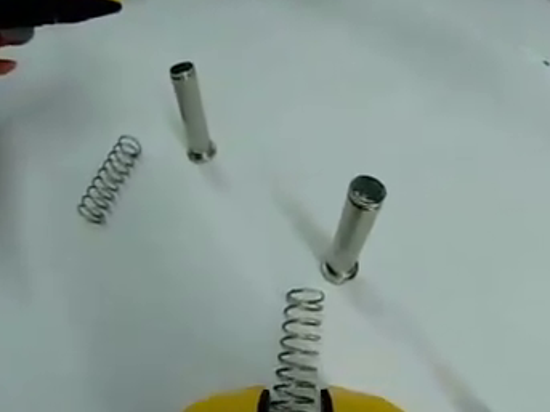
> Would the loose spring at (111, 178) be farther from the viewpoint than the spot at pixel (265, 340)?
yes
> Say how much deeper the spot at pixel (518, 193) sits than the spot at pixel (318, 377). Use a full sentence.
In this image, the spot at pixel (518, 193) is behind the spot at pixel (318, 377) by roughly 0.053 meters.
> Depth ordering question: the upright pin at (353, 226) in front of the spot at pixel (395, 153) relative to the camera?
yes
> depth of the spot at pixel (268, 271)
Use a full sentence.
The range from the camera to the spot at pixel (268, 271) is 0.147 meters.
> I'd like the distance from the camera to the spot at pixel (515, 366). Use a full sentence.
Looking through the camera, the spot at pixel (515, 366) is about 0.115 meters away.
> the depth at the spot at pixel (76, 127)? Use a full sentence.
The depth of the spot at pixel (76, 127) is 0.211 meters.
